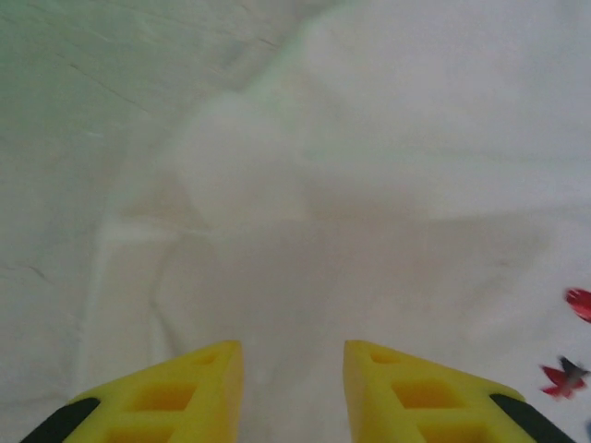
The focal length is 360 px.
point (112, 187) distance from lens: 11 cm
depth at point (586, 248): 12 cm
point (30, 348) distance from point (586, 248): 19 cm
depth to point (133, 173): 11 cm
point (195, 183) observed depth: 11 cm
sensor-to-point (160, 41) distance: 11 cm
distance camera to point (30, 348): 11 cm
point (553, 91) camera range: 12 cm
